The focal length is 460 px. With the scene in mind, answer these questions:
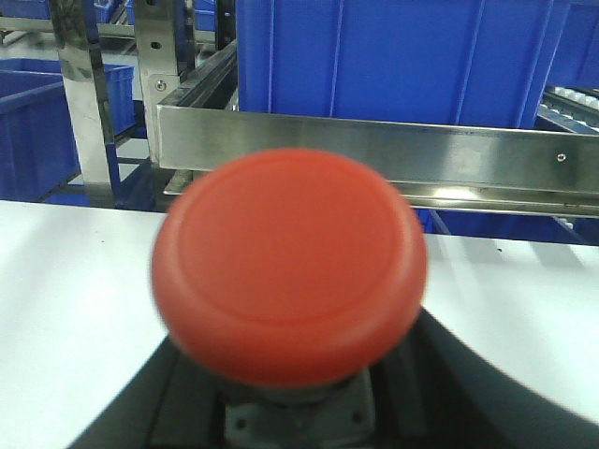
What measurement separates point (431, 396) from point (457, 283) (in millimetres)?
490

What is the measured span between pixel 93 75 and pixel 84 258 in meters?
0.220

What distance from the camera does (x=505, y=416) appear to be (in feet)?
0.216

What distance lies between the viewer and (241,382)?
0.067m

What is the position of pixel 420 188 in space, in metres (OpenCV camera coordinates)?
(0.143, -0.026, 0.540)

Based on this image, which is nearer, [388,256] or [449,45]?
[388,256]

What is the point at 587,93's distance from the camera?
967mm

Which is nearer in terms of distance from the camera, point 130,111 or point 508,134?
point 508,134

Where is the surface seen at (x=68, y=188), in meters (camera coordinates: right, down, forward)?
(-0.408, -0.039, 0.829)

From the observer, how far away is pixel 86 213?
1.998ft

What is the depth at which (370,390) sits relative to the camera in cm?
9.0

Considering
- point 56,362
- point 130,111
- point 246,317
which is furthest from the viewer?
point 130,111

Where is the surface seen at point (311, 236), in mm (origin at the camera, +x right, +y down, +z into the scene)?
(2, 4, 76)

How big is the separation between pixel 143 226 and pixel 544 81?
0.490m

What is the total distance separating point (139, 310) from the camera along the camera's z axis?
0.472 metres

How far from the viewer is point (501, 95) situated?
1.616 feet

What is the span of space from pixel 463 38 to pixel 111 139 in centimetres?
45.4

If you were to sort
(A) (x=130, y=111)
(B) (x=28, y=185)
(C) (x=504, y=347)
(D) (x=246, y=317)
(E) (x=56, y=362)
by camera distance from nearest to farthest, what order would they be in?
1. (D) (x=246, y=317)
2. (E) (x=56, y=362)
3. (C) (x=504, y=347)
4. (B) (x=28, y=185)
5. (A) (x=130, y=111)

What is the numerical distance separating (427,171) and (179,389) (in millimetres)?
469

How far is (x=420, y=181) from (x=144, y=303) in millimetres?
325

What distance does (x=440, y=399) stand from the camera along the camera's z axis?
0.263 ft

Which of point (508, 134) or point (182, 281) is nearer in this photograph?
point (182, 281)

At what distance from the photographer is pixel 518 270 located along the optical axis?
1.882 ft
